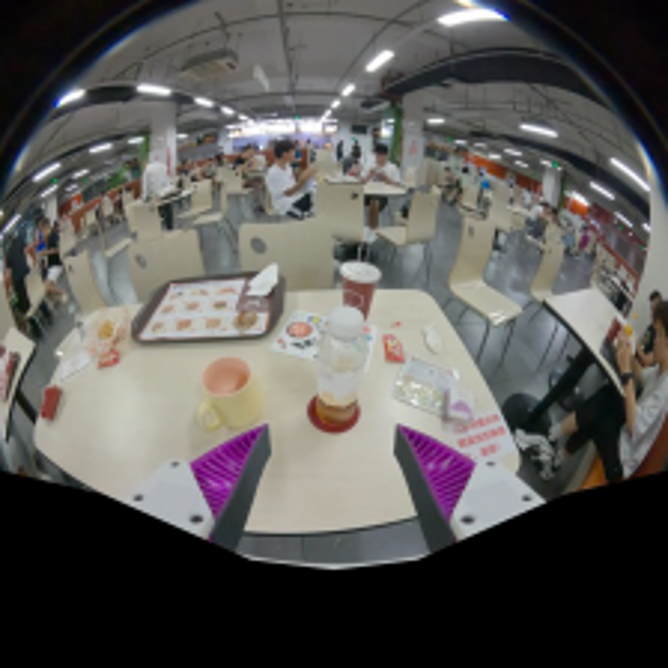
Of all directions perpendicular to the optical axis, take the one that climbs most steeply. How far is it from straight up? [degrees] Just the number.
41
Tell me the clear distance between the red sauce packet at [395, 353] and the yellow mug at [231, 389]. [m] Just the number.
0.272
